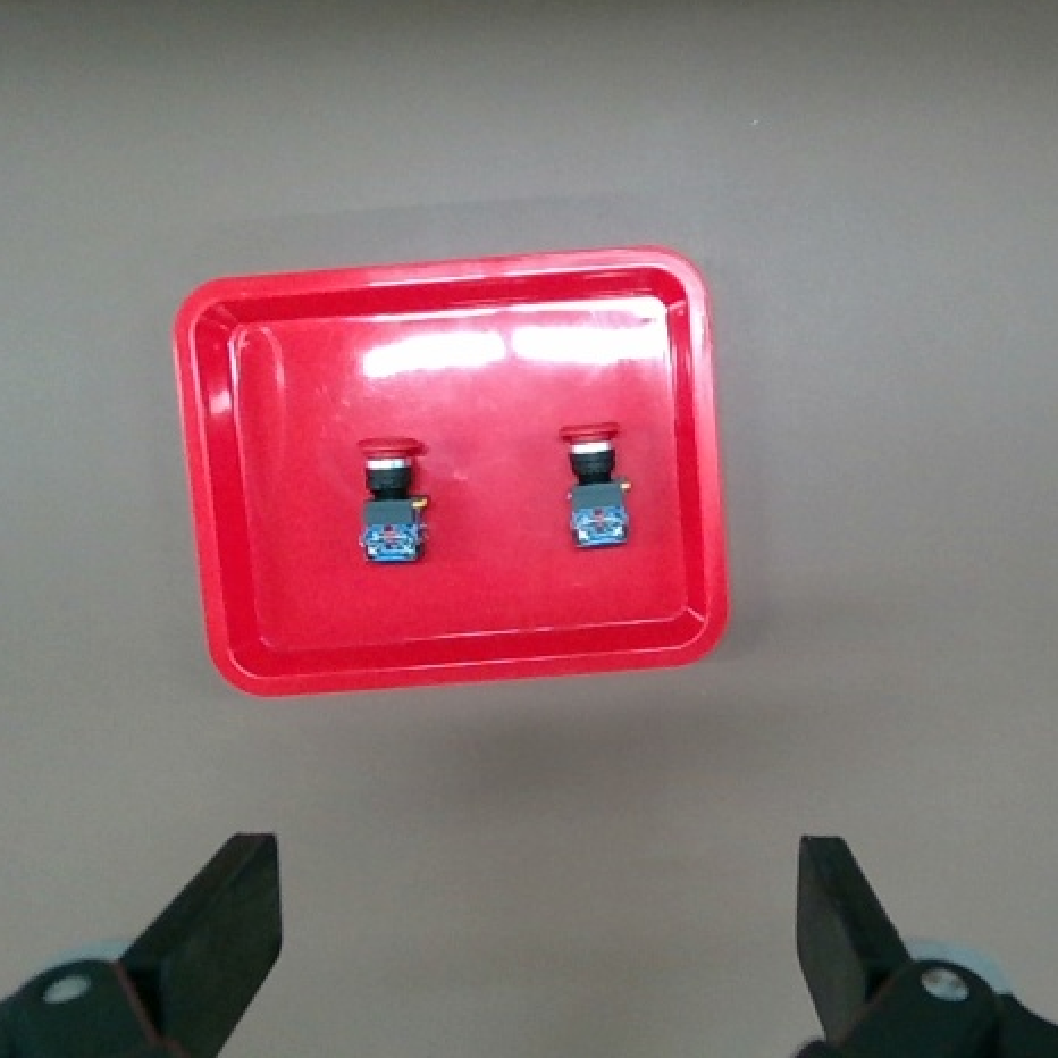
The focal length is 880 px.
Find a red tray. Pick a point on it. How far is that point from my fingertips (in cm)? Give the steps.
Where the fingertips would meet: pixel (542, 855), depth ≈ 16.4 cm
Red tray: pixel (466, 355), depth ≈ 57.0 cm
Ahead = object depth - fingertip depth = 57.0 - 16.4 = 40.6 cm
Right of the fingertips ≈ -7.4 cm
Down from the fingertips ≈ -17.1 cm
Straight-line distance = sqrt(ahead^2 + right^2 + down^2) = sqrt(40.6^2 + (-7.4)^2 + (-17.1)^2) = 44.7 cm
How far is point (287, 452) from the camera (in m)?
0.574
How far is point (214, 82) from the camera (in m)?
0.552
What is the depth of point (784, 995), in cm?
61.5
